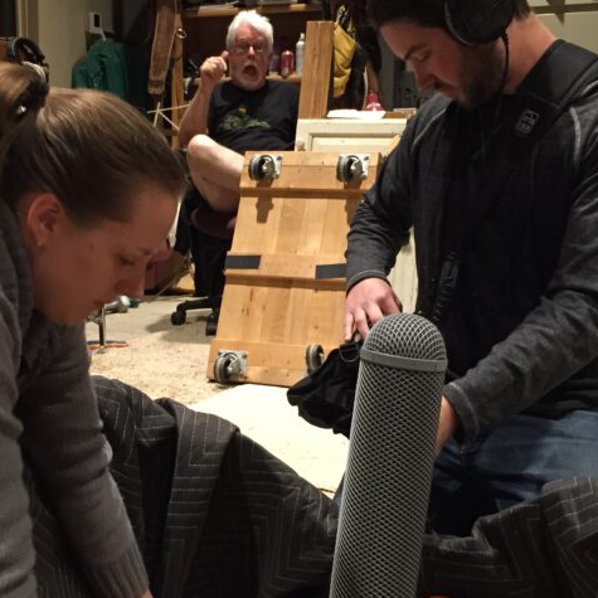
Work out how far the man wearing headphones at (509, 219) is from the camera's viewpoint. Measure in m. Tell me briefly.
The estimated depth of the man wearing headphones at (509, 219) from the camera is 2.15 meters.
